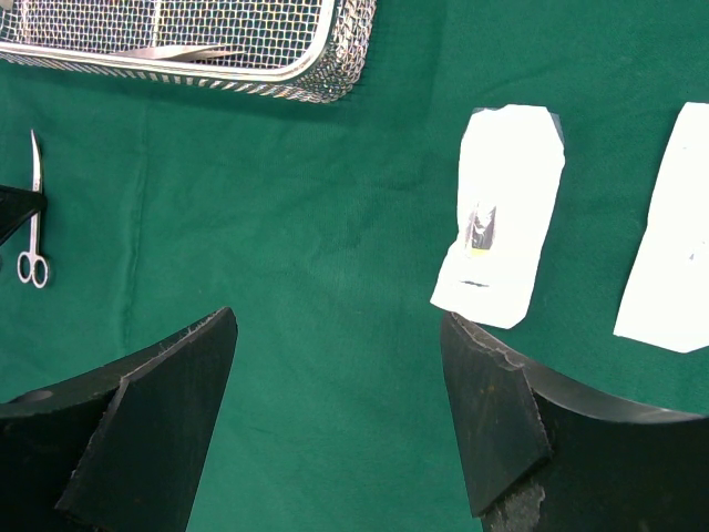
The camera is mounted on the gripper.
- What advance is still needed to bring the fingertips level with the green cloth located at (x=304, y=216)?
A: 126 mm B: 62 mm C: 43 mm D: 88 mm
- A
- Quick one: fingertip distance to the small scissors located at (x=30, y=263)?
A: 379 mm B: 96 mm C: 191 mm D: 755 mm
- A
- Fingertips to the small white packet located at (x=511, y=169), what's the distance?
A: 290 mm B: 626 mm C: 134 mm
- C
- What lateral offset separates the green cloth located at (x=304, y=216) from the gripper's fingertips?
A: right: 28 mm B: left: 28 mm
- B
